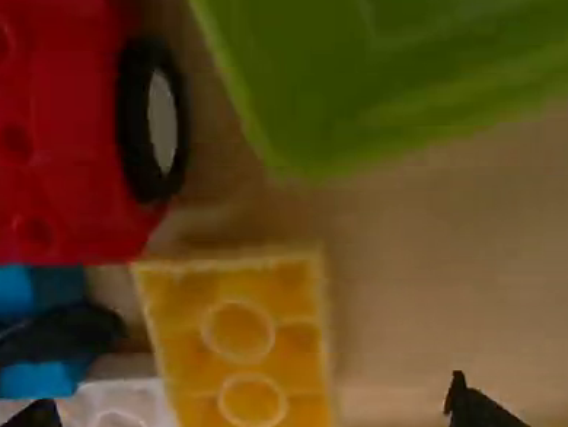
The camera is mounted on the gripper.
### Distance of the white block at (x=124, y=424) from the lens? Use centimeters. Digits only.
12.7

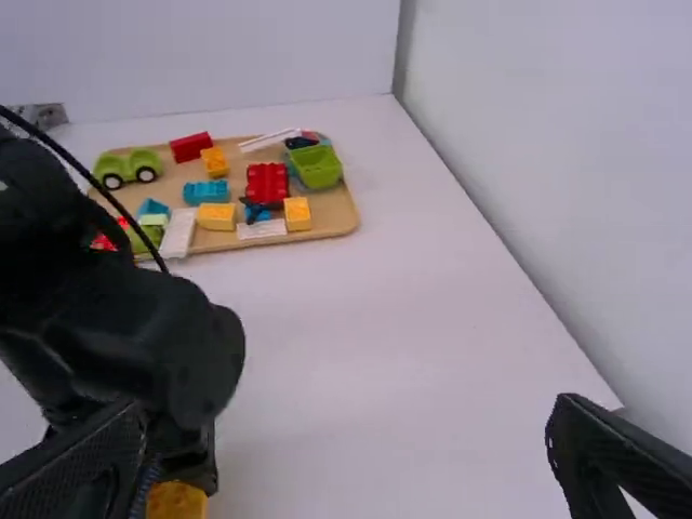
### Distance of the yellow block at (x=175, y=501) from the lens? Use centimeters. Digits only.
30.6

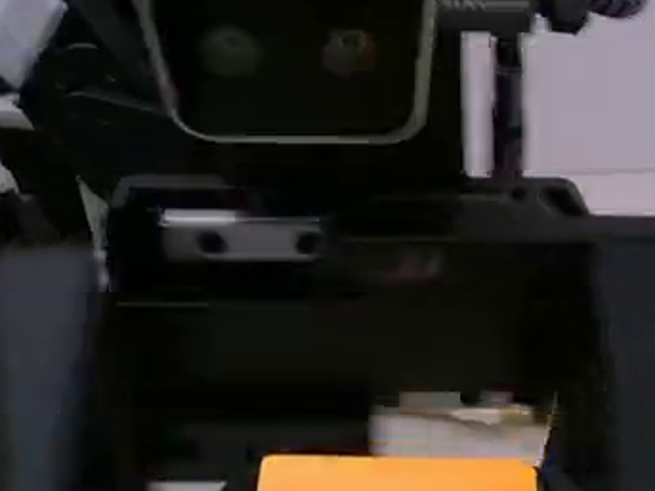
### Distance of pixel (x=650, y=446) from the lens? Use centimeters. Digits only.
11.4

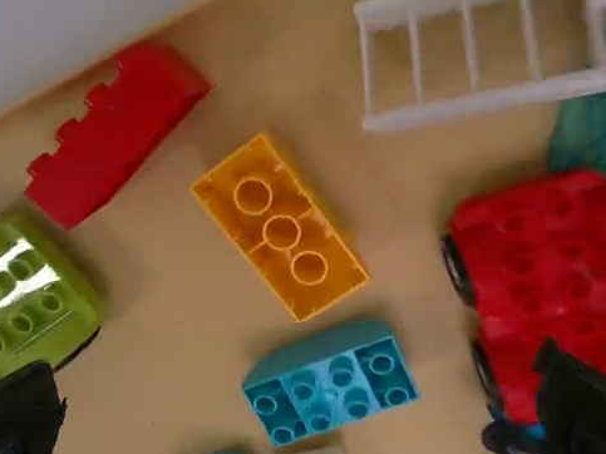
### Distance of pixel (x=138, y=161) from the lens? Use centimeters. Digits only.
17.5

